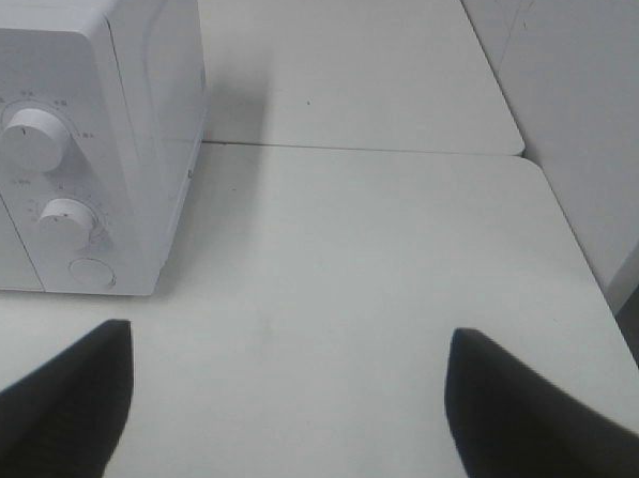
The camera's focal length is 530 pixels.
Operator: What left/right and up/down correction puts the microwave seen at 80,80 dead ahead of the jaws?
Robot: The offset is 12.3 centimeters left and 3.6 centimeters up.
Operator: From where the fingers are now, what move reaches the round button seen at 35,139? Give all three directions.
Robot: To get to the round button seen at 35,139: 15.4 centimeters left, 0.2 centimeters up and 22.6 centimeters forward.
Operator: lateral offset of the timer knob seen at 66,222 from the gripper fingers?
Robot: I'd say 15.6 centimeters left.
Operator: How far past the fingertips, in the pointing direction, is the microwave?
Robot: It's 22.8 centimeters.
